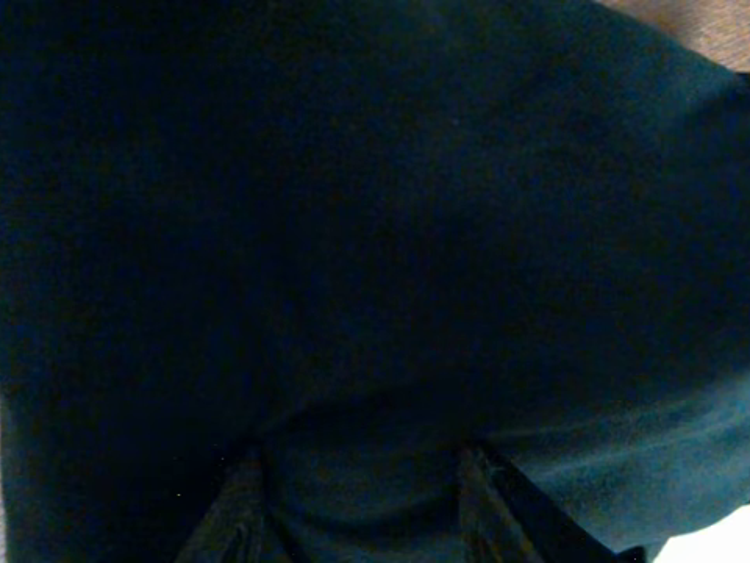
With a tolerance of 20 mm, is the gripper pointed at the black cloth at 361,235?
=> No.
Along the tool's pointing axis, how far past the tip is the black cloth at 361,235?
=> 1.1 in or so.
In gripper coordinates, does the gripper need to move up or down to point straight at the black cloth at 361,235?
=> Shift up.
